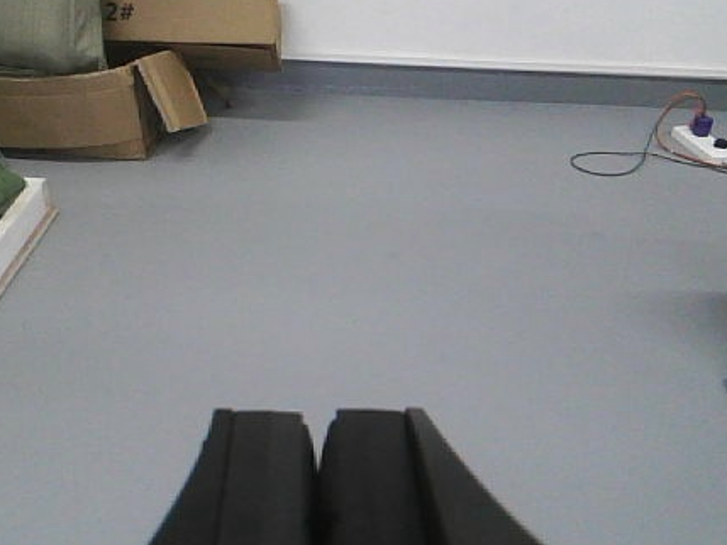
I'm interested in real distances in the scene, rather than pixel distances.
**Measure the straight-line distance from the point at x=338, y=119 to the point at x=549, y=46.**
686 mm

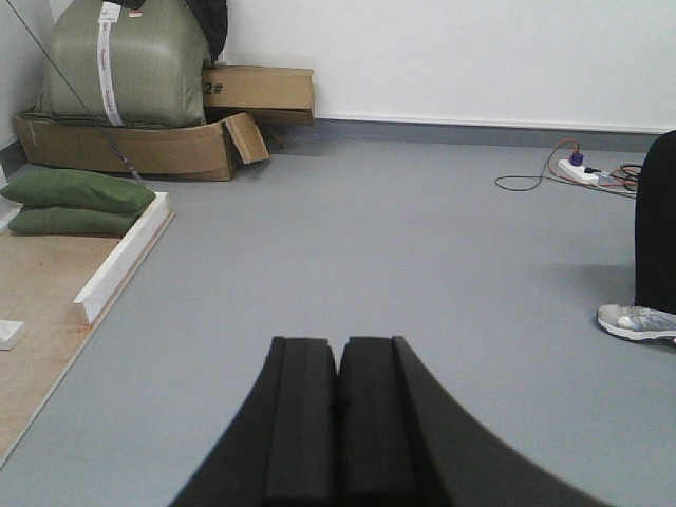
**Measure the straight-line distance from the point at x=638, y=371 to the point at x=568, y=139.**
1522 mm

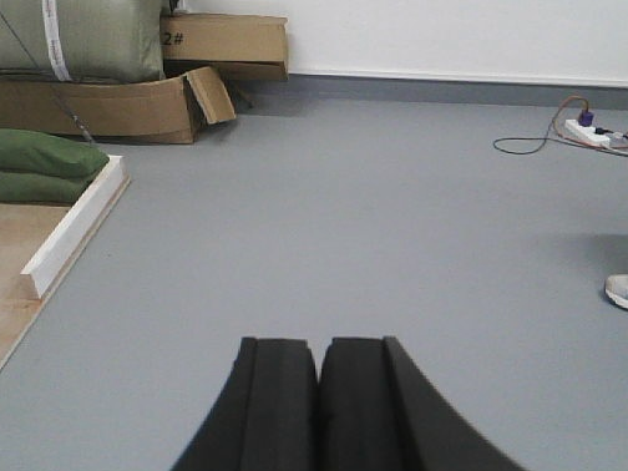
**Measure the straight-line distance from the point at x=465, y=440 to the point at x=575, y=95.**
2858 mm

